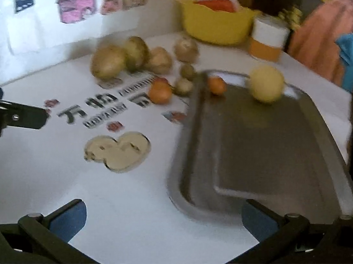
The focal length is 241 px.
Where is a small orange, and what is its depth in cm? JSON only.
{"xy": [217, 85], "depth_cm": 34.6}
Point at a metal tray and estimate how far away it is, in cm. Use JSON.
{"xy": [263, 153], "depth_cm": 26.1}
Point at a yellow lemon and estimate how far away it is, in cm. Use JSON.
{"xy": [266, 82], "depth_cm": 32.2}
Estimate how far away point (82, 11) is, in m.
0.373
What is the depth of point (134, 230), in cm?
18.5
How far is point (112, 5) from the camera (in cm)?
40.7
